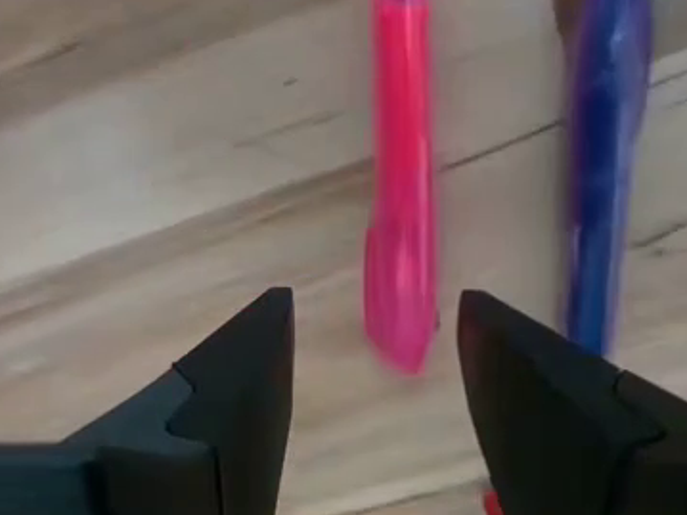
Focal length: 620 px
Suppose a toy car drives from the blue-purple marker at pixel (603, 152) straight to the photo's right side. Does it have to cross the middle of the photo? no
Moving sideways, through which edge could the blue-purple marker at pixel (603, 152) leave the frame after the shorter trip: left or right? right
